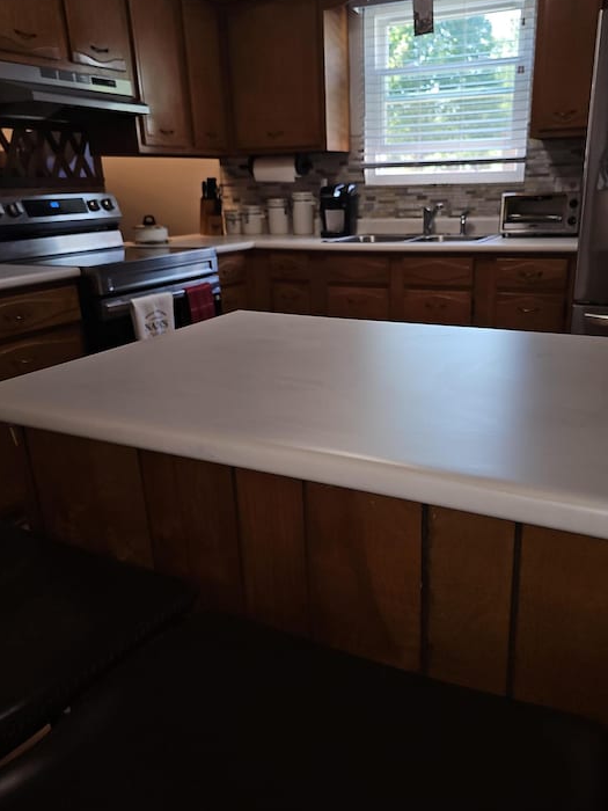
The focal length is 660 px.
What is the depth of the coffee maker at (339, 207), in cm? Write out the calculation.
Edge pixels: (338, 183), (338, 238)
Real size ≈ 32.1 cm
Size in the image = 238 − 183 = 55 px
Distance from the camera = focal length × real size ÷ size in the image = 660 × 32.1 ÷ 55 = 385.2 cm
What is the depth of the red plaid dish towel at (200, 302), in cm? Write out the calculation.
Edge pixels: (197, 284), (203, 321)
Real size ≈ 18.0 cm
Size in the image = √((203 − 197)² + (321 − 284)²) = 37 px
Distance from the camera = focal length × real size ÷ size in the image = 660 × 18.0 ÷ 37 = 321.1 cm
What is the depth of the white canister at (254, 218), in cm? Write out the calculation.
Edge pixels: (254, 205), (254, 235)
Real size ≈ 19.2 cm
Size in the image = 235 − 205 = 30 px
Distance from the camera = focal length × real size ÷ size in the image = 660 × 19.2 ÷ 30 = 422.4 cm
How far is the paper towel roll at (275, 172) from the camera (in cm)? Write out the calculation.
Edge pixels: (252, 171), (297, 171)
Real size ≈ 27.0 cm
Size in the image = 297 − 252 = 45 px
Distance from the camera = focal length × real size ÷ size in the image = 660 × 27.0 ÷ 45 = 396.0 cm
